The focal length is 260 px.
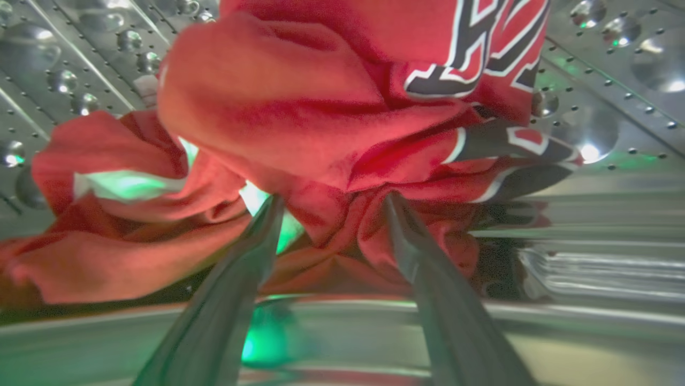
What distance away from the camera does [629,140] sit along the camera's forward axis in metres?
0.224

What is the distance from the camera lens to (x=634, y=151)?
22.4 cm

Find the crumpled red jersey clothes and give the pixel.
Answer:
(279, 108)
